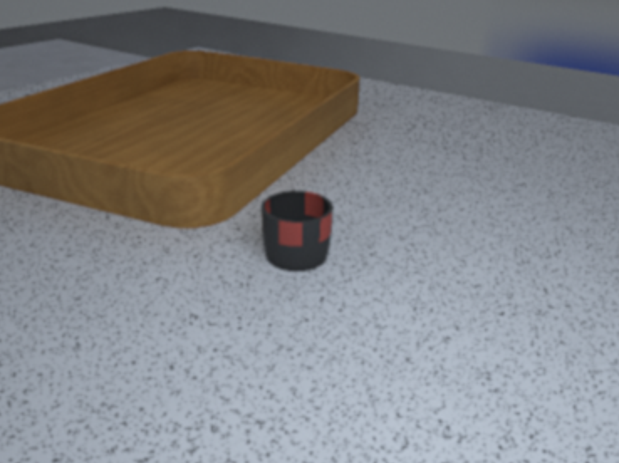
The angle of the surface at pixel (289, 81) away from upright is 1 deg.
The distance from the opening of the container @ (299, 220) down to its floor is 2.7cm.
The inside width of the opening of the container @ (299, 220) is 4.0cm.
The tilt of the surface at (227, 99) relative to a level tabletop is 0 deg.
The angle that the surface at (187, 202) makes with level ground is 90 deg.
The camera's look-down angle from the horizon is 29 deg.
